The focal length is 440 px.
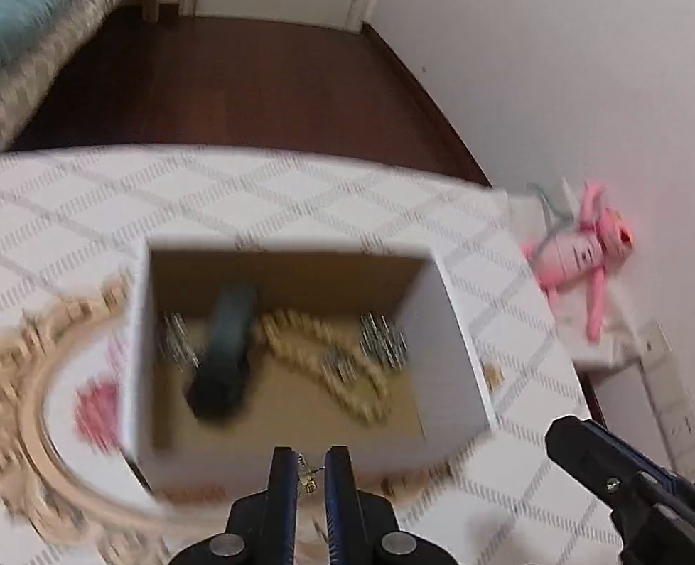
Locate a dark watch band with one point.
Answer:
(224,360)

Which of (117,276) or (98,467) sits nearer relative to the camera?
(98,467)

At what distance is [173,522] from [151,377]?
0.08 m

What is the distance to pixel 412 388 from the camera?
0.28 meters

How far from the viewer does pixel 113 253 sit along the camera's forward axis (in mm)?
286

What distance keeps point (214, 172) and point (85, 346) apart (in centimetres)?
19.8

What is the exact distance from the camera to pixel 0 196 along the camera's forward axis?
28.9cm

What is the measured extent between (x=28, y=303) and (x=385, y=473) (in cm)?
26.2

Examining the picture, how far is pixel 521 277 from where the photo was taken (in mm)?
401

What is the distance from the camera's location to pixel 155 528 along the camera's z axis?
0.607 ft

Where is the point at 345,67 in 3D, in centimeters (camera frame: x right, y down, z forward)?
(0.7, -90.6, 167.9)

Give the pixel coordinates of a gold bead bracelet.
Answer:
(339, 374)

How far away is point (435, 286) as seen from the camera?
26.6 centimetres

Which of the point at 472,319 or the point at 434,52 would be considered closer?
the point at 472,319

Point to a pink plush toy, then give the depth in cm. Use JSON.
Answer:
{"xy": [588, 246], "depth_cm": 76.6}

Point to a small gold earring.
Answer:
[308, 482]

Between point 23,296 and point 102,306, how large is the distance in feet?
0.21

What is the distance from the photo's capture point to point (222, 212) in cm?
34.0

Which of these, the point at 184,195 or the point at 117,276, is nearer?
the point at 117,276

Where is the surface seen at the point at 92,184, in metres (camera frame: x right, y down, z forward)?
(-0.215, -0.092, 0.324)

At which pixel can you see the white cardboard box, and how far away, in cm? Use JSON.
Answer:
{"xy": [453, 318], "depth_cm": 24.6}

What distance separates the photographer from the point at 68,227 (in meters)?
0.29
